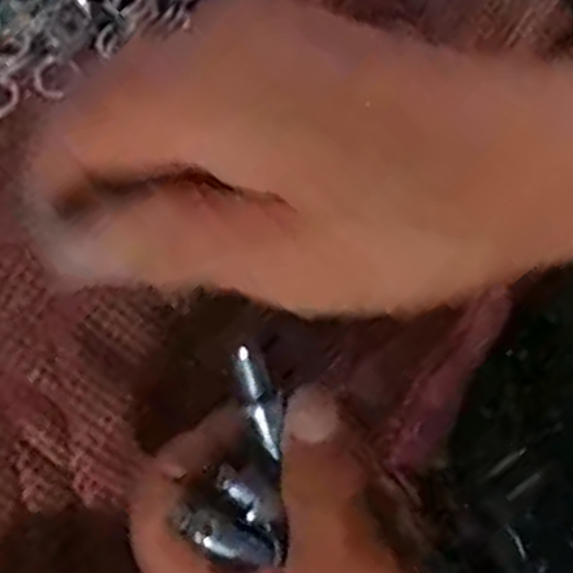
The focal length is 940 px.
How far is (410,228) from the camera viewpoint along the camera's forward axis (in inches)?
7.70

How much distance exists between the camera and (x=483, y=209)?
0.196 m

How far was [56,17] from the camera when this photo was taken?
0.934 ft

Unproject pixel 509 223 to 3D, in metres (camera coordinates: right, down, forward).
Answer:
(0.046, -0.013, 0.198)

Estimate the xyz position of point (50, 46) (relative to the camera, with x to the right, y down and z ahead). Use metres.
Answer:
(-0.073, -0.074, 0.284)

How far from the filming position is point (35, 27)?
0.284 metres

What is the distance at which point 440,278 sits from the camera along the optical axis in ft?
0.658

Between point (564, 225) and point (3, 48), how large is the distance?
177 mm

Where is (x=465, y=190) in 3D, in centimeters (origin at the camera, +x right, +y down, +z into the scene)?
(3.6, -2.0, 19.5)

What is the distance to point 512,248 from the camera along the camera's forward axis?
0.655 feet

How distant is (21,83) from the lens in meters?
0.282

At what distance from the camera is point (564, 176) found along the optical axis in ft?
0.646

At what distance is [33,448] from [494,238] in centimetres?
14.1

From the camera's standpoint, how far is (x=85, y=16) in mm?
285

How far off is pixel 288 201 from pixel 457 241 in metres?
0.036

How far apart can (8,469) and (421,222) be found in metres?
0.137
